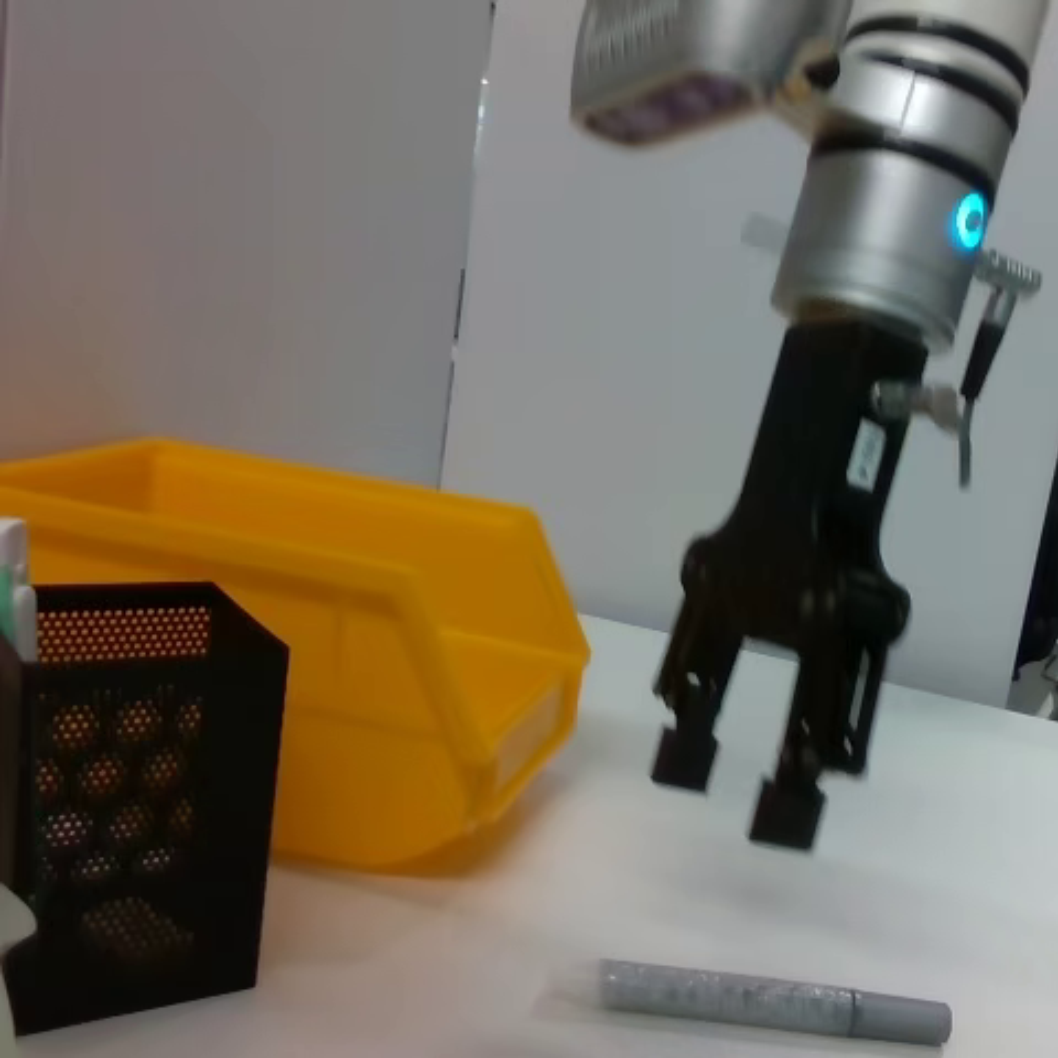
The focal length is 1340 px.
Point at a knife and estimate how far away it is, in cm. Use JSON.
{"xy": [774, 1006], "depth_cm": 42.9}
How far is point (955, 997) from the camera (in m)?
0.47
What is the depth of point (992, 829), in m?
0.63
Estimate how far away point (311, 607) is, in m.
0.47
